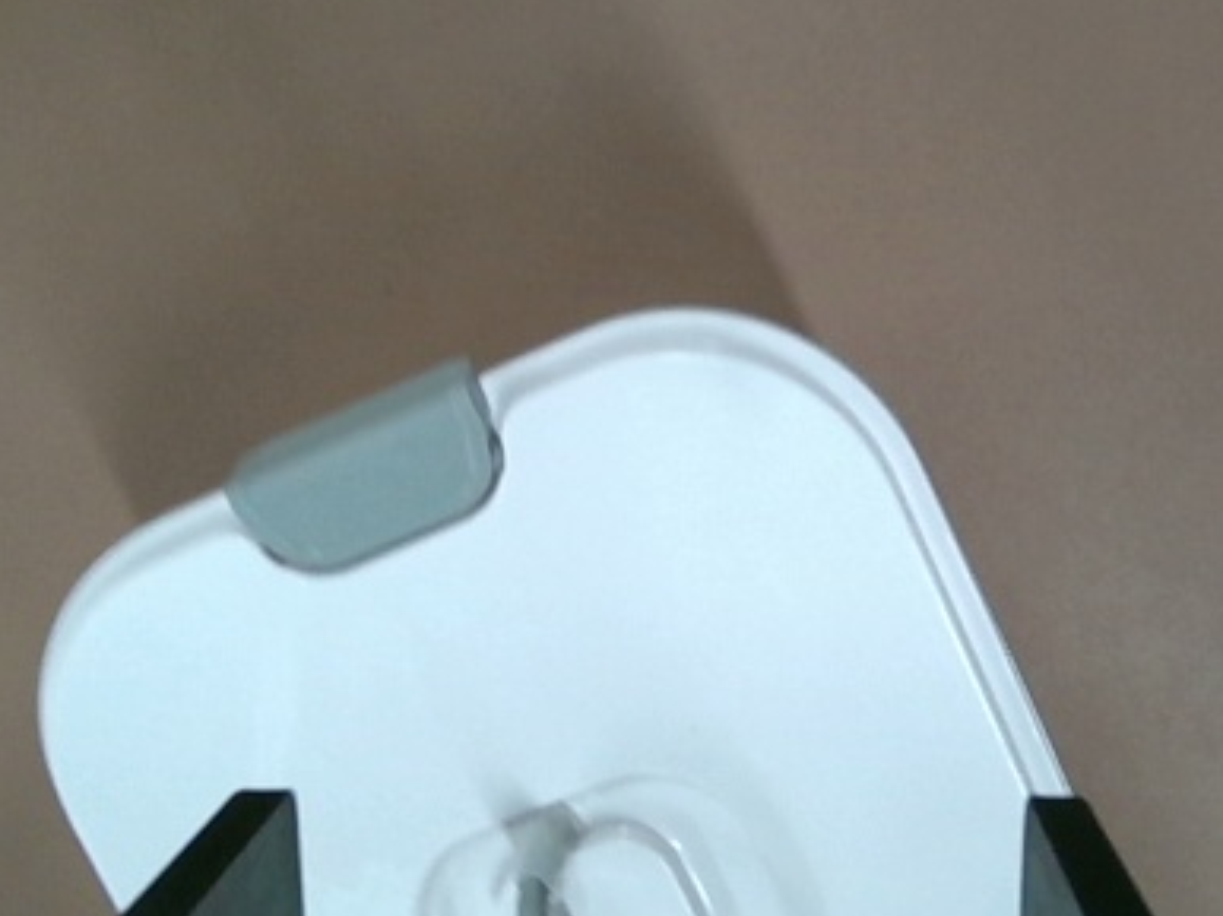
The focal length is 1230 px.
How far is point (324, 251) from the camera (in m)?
0.439
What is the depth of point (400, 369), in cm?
44.5
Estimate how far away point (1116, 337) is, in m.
0.429
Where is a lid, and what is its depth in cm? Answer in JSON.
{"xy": [660, 749], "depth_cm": 30.1}
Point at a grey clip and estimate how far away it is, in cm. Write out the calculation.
Position in the image: (407, 461)
Edge pixels: (251, 529), (492, 424)
Span in the image = √((492 − 251)² + (529 − 424)²) = 263 px
Actual span ≈ 6.4 cm
Depth = focal length × actual span / span in the image = 1230 × 6.4 / 263 = 29.9 cm
